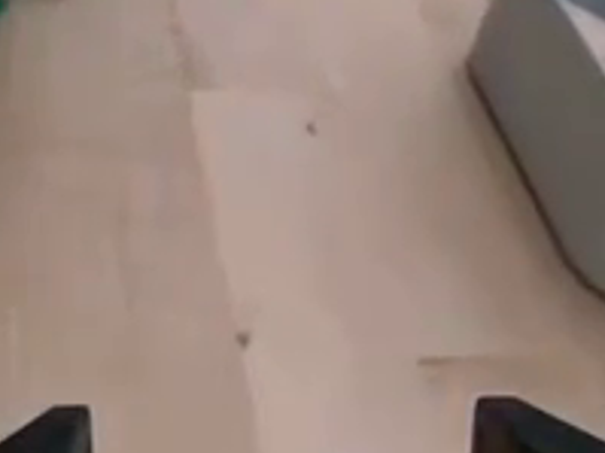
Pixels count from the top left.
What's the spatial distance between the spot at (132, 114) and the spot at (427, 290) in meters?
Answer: 0.100
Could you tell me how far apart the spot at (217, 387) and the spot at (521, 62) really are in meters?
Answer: 0.153
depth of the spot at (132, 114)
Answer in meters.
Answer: 0.290
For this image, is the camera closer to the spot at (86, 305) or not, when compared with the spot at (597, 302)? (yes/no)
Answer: Yes
